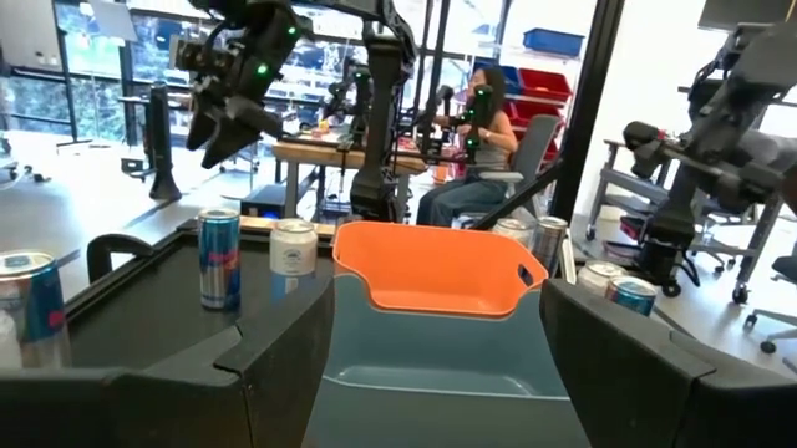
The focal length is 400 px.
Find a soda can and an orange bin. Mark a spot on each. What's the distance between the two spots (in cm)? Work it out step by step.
Soda can: at (219, 219), depth ~ 53.2 cm
Orange bin: at (432, 269), depth ~ 62.7 cm
Difference in the image plane ~ 29.9 cm
Depth difference = 62.7 - 53.2 = 9.5 cm
Total distance = sqrt(difference in the image plane**2 + depth difference**2) = sqrt(29.9**2 + 9.5**2) = 31.4 cm
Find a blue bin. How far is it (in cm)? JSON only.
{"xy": [546, 41], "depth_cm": 475.3}
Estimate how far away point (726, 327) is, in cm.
260.7
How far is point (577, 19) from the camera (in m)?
4.764
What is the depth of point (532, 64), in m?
4.885
